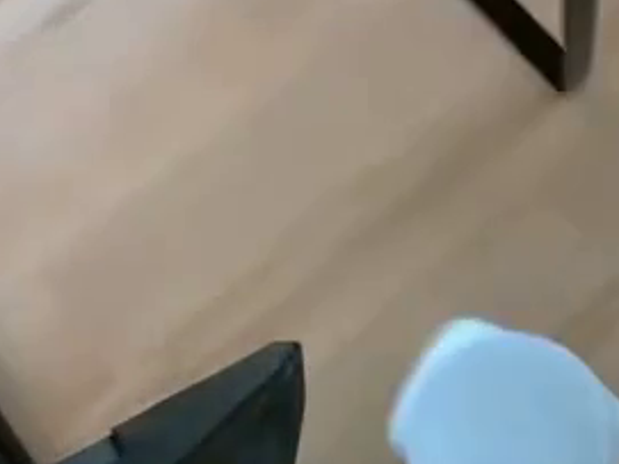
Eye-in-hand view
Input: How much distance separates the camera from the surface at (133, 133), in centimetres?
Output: Around 27 cm.
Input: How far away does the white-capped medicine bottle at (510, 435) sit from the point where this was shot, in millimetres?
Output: Around 145 mm.
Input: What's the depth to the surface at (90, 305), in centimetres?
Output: The camera is 26 cm from the surface at (90, 305).
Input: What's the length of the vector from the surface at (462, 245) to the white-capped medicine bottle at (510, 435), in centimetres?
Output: They're about 9 cm apart.
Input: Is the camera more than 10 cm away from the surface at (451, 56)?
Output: yes
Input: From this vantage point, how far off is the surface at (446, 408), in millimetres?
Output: It's about 153 mm away.
